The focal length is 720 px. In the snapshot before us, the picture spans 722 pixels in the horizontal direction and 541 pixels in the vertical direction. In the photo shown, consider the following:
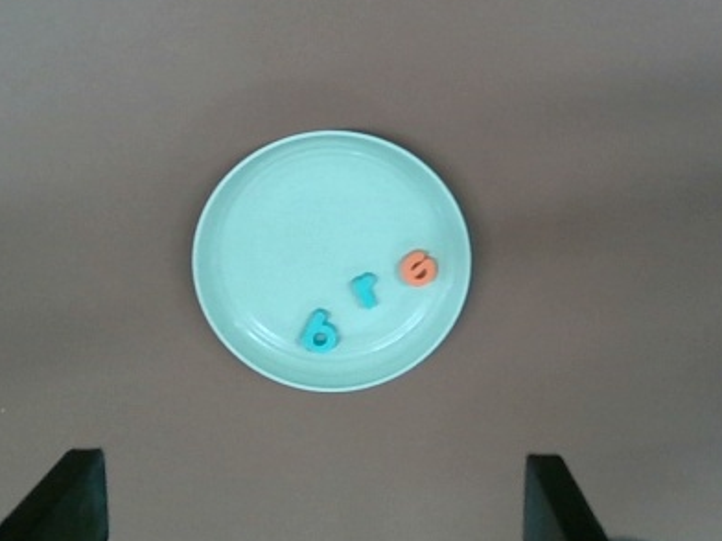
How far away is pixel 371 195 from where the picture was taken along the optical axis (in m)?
0.516

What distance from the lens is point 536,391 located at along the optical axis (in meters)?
0.577

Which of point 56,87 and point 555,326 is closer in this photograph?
point 56,87

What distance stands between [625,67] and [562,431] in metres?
0.293

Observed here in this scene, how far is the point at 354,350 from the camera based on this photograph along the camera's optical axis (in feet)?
1.824

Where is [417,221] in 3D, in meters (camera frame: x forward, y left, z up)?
(0.522, -0.041, 0.036)

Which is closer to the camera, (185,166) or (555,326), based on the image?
(185,166)

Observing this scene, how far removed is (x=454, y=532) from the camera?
0.625 m

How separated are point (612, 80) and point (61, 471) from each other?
0.454 m

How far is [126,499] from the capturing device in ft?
2.004

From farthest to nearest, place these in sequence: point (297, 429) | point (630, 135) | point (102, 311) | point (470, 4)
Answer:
point (297, 429), point (102, 311), point (630, 135), point (470, 4)

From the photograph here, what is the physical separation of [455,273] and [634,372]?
174 millimetres

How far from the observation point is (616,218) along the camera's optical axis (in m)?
0.525

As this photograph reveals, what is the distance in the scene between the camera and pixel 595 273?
541mm

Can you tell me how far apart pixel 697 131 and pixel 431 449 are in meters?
0.321

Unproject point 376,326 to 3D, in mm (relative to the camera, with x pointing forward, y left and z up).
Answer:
(552, -12, -42)

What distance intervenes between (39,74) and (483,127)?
313 millimetres

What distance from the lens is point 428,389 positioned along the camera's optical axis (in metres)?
0.576

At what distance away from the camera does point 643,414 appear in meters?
0.585

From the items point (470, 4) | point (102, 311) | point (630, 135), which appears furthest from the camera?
point (102, 311)

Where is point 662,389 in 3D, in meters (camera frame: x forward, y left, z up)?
(0.577, -0.242, -0.095)

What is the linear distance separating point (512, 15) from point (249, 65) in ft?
0.604
